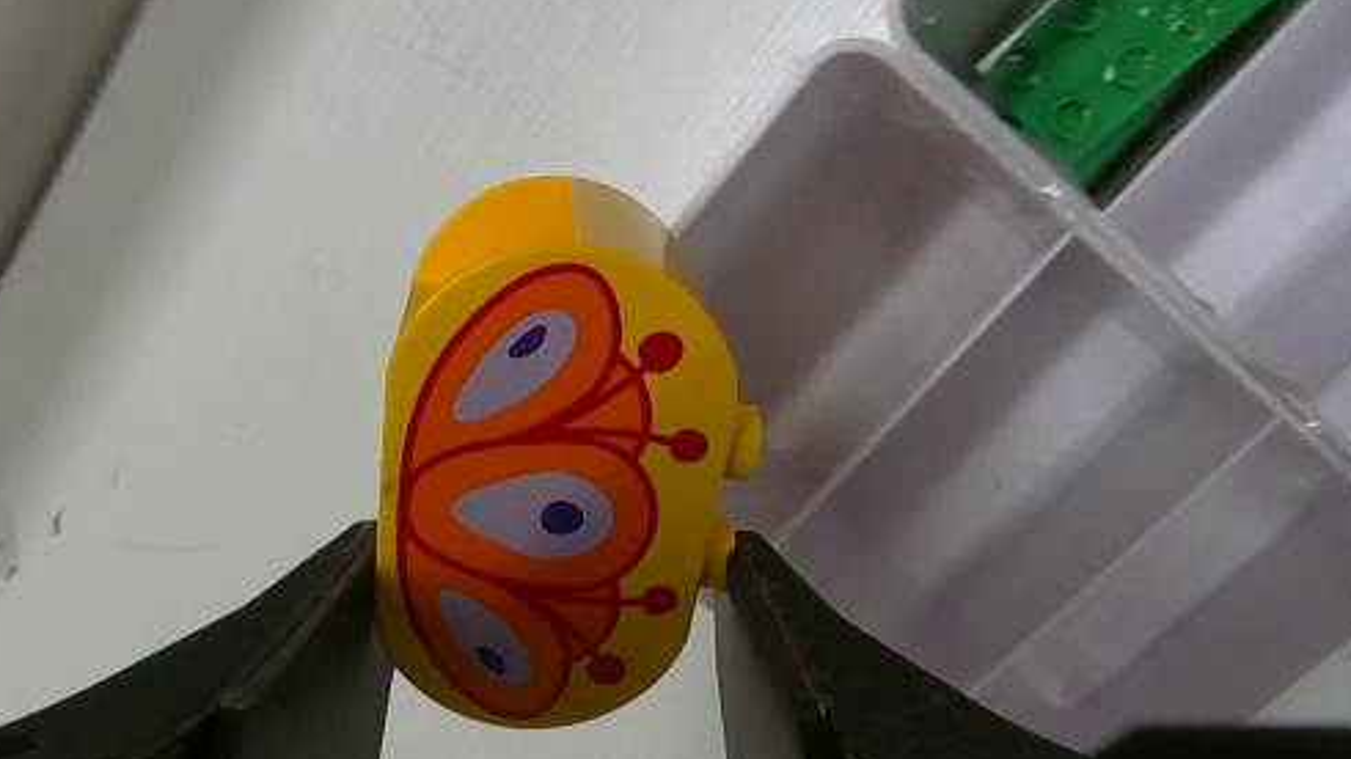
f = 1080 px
**Question:** How about the yellow brick seen at (537, 466), does it exceed 1 inch across? True or false?
**Answer:** true

**Question:** What is the longest dimension of the yellow brick seen at (537, 466)?
**Answer:** 2.6 inches

**Question:** What's the length of the vector from the green brick seen at (1154, 9) to the containers seen at (1030, 353)?
**Answer:** 3.5 inches

